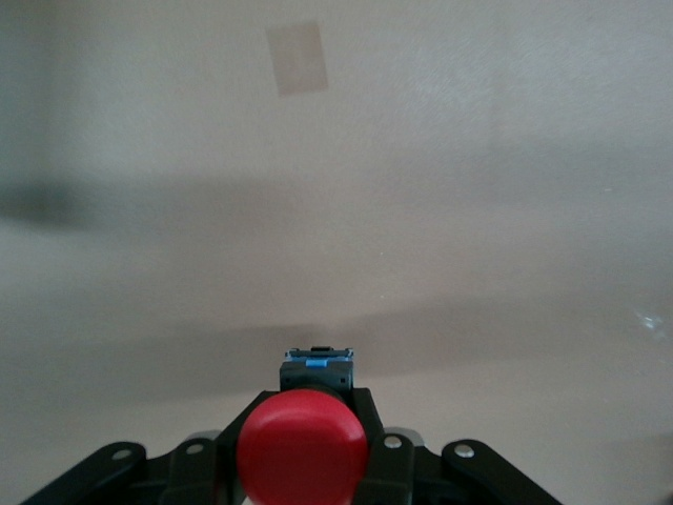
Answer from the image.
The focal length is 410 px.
- Work out how far point (x=372, y=274) is from the camera's viewpoint. Answer in centimetres.
= 21.7
- Work out how far point (x=464, y=242) is from the camera's viewpoint. Answer in centimetres.
= 21.7
- Work out how far point (x=185, y=105) is from the camera's viewpoint. Answer in centimetres.
= 18.9
- Work out how far point (x=178, y=463) is from the camera's viewpoint. Answer in centimetres.
= 10.6
- Work out how far point (x=15, y=320) is from the camera's viewpoint. Answer in centimetres.
= 20.8
